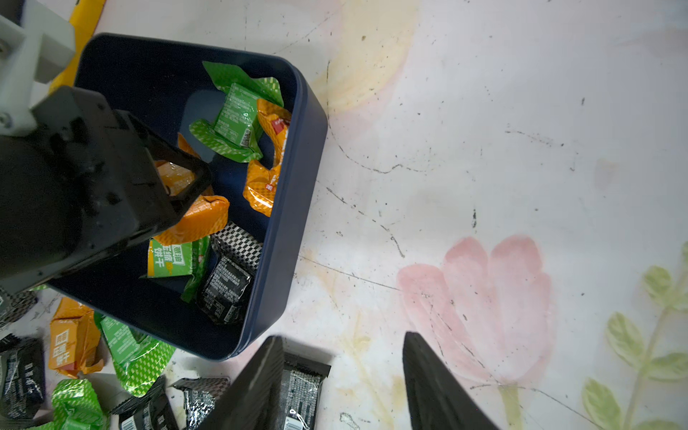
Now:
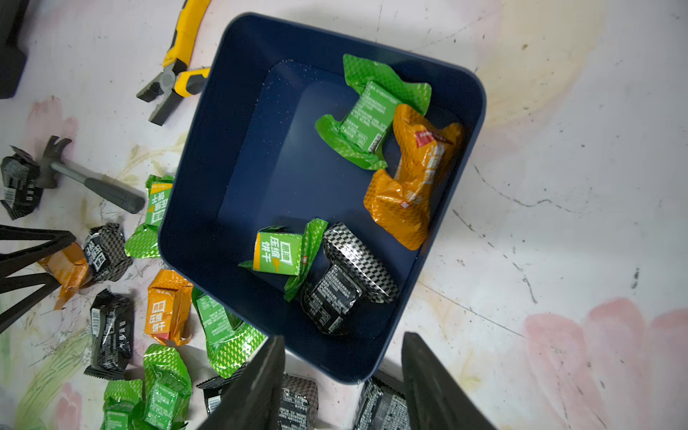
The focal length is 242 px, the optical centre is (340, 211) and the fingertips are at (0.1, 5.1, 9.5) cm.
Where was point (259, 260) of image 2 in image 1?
[153, 266]
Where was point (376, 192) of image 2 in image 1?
[249, 181]
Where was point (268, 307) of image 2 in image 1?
[170, 313]
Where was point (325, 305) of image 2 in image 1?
[218, 297]
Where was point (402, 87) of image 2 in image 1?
[256, 84]
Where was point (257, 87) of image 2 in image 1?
[145, 104]
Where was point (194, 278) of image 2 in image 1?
[91, 299]
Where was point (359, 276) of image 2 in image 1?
[246, 263]
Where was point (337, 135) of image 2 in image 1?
[215, 136]
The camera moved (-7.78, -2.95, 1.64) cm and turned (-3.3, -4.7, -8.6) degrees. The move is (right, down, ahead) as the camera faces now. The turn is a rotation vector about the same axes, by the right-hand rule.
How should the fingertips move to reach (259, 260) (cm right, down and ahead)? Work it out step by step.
Match in image 1: (153, 266)
Lens distortion: small
With the camera's turn undone = (153, 266) rotated by (3.3, 4.7, 8.6) degrees = (180, 224)
Disparity in x = 180 - 259 = -79 px
Pixels from centre = 180 - 340 = -160 px
Depth = (focal length * move right - pixels from centre * move ahead) / disparity = (242 * (-7.78) - (-160) * 1.64) / (-79) = (-1882.76 - (-262.4)) / (-79) = -1620.36 / (-79) = 20.5 cm
Right of the camera ≈ -6.8 cm
Down from the camera ≈ 3.9 cm
From the fingertips = (right, down, depth) - fingertips = (-6.8, 3.9, 20.5) - (0.1, 5.1, 9.5) = (-6.9, -1.2, 11.0) cm
Between the fingers? no
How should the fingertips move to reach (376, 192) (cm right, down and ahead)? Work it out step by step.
Match in image 1: (249, 181)
Lens distortion: small
With the camera's turn undone = (249, 181) rotated by (3.3, 4.7, 8.6) degrees = (277, 156)
Disparity in x = 277 - 376 = -99 px
Pixels from centre = 277 - 340 = -63 px
Depth = (focal length * move right - pixels from centre * move ahead) / disparity = (242 * (-7.78) - (-63) * 1.64) / (-99) = (-1882.76 - (-103.32)) / (-99) = -1779.44 / (-99) = 18.0 cm
Right of the camera = (x - centre x) * depth / focal length = (376 - 340) * 18.0 / 242 = 2.7 cm
Down from the camera = (y - centre y) * depth / focal length = (192 - 211) * 18.0 / 242 = -1.4 cm
From the fingertips = (right, down, depth) - fingertips = (2.7, -1.4, 18.0) - (0.1, 5.1, 9.5) = (2.6, -6.5, 8.5) cm
Between the fingers? no
